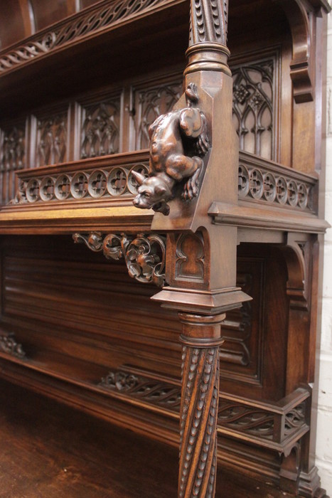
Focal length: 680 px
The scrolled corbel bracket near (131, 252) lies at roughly 36 inches from the camera.
